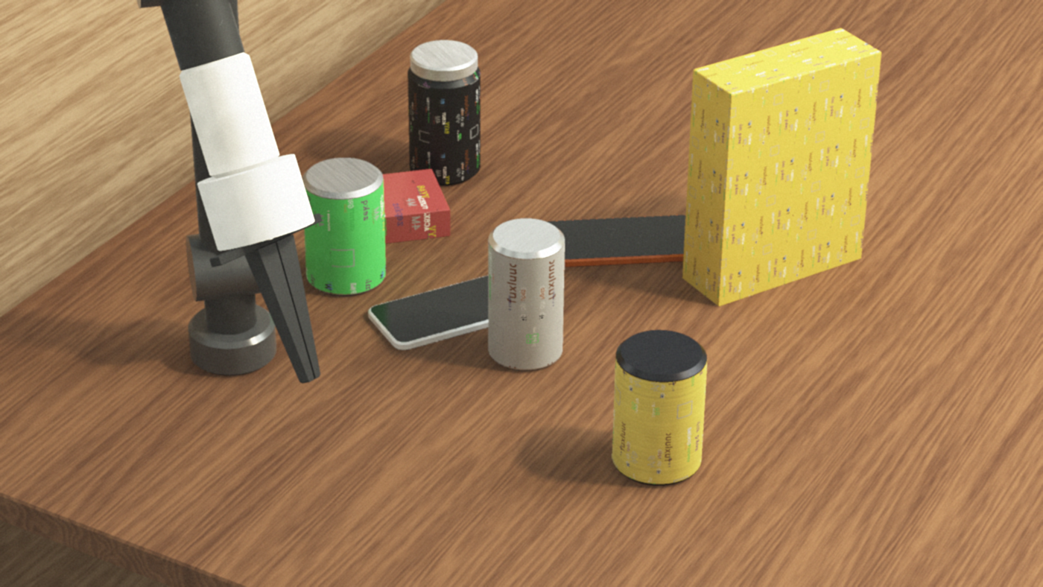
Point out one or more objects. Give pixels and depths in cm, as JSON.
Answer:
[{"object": "box", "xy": [414, 207], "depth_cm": 225.2}, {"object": "jar", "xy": [445, 111], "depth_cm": 230.0}]

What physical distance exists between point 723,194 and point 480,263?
0.845 ft

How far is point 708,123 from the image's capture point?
2.090 m

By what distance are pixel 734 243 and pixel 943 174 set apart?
0.348 metres

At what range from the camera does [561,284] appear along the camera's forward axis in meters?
2.040

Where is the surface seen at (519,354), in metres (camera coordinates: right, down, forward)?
(-0.002, 0.053, 2.054)

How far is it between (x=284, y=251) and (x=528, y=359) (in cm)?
49.5

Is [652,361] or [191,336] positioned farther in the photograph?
[191,336]

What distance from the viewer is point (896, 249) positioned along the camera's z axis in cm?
225.1

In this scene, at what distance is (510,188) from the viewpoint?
7.699 feet

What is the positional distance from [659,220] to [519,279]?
303 mm

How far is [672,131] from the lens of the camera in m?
2.453

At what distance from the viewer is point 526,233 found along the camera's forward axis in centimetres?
203.0

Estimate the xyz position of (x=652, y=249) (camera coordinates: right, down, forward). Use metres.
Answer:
(0.124, -0.041, 2.231)

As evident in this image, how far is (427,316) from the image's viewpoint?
2.128 m

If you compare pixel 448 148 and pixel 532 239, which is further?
pixel 448 148

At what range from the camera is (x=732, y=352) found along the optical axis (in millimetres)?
2096

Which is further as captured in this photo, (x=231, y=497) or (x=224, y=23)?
(x=231, y=497)
